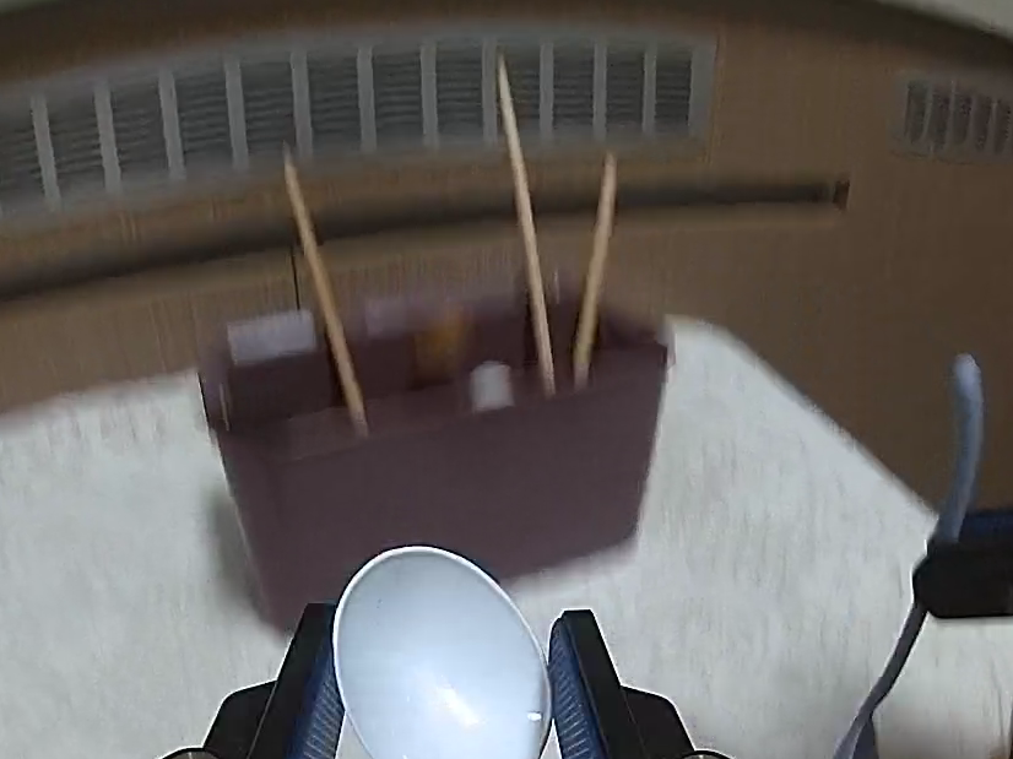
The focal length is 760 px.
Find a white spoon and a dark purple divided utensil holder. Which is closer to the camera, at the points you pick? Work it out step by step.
White spoon: pixel (444, 684), depth ≈ 11.8 cm
Dark purple divided utensil holder: pixel (526, 486), depth ≈ 30.1 cm
Compare the depths: 11.8 < 30.1
Closer to the camera: white spoon
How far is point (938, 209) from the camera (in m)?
0.570
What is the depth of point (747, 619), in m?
0.309
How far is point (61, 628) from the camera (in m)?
0.310
